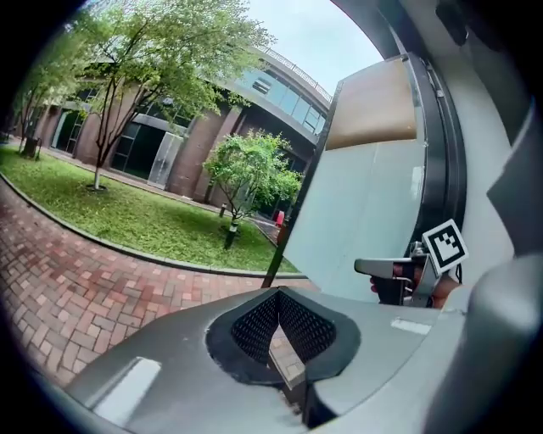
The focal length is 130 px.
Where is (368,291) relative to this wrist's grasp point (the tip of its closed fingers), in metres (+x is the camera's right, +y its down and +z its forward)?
(0.356, 0.231, 0.267)

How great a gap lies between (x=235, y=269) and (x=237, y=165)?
208.4 centimetres

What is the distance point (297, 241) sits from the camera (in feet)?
2.596

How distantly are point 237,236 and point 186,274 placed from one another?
1.920m

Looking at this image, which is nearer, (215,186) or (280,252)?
(280,252)

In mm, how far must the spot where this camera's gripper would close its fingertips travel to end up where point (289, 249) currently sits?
744

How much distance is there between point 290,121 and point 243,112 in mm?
2443

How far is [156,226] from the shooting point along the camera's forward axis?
1.829 metres

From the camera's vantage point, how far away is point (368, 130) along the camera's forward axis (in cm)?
50.4

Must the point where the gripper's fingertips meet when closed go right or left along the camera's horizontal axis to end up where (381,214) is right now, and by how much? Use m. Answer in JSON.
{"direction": "right", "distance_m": 0.423}

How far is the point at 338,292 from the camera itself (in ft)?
1.568

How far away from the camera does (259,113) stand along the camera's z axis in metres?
5.399

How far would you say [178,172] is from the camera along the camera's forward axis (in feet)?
16.182

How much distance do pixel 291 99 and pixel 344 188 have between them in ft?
25.390

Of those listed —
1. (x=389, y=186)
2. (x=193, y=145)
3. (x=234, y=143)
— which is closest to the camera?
(x=389, y=186)

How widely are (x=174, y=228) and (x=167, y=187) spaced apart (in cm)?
435.6

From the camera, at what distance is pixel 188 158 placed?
4961 mm

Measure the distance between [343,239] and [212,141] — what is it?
6.622 meters

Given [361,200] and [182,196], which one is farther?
[182,196]

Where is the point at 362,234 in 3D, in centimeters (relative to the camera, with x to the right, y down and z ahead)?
(37.6, 7.4, 46.7)

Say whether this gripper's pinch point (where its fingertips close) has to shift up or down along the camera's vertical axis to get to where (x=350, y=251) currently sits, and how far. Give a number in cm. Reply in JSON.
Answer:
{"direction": "down", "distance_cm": 9.7}

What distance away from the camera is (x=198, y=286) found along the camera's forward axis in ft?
3.884

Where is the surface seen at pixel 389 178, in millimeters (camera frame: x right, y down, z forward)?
(485, -159, 407)

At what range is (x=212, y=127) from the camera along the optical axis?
16.250 ft

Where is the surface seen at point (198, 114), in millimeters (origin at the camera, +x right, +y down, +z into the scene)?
(-2107, -2911, 2722)

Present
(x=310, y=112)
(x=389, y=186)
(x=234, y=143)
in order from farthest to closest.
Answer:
(x=310, y=112) > (x=234, y=143) > (x=389, y=186)

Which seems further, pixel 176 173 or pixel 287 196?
pixel 176 173
